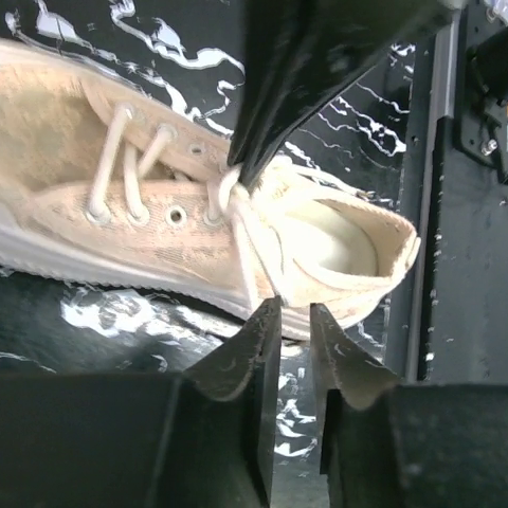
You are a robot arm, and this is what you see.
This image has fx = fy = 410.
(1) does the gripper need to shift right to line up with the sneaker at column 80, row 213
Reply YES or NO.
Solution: NO
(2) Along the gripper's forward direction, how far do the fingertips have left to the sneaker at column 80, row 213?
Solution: Approximately 36 millimeters
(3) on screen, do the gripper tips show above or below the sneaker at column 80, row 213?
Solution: Below
